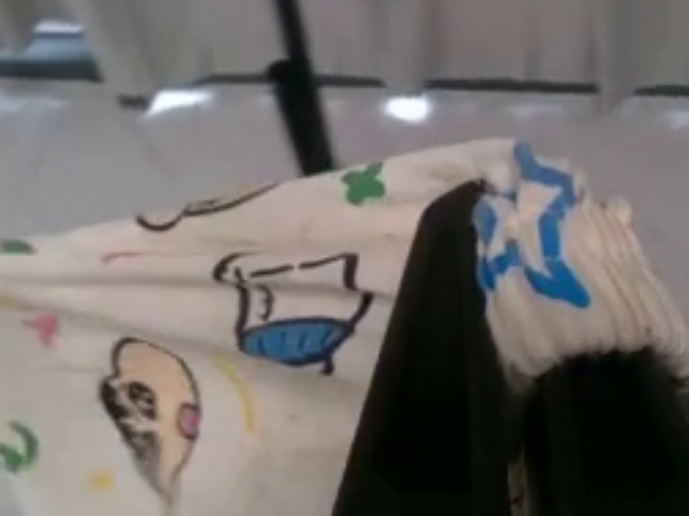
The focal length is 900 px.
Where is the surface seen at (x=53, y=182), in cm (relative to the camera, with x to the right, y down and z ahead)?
(-54.8, -14.4, 174.1)

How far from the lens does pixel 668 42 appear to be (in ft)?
5.076

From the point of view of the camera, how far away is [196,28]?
68.68 inches

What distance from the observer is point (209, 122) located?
1772mm

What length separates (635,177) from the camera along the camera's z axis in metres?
1.529

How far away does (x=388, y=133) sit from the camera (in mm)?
1674

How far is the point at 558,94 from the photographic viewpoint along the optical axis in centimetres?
166.3

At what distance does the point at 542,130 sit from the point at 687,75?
28.6 cm

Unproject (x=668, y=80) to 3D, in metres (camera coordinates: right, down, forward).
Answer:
(0.603, -0.328, 1.595)

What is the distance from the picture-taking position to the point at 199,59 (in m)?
1.793

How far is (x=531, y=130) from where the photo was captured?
160.8 cm

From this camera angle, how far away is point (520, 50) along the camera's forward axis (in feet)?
5.351

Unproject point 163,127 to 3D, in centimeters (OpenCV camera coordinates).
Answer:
(-35.0, -25.7, 178.2)
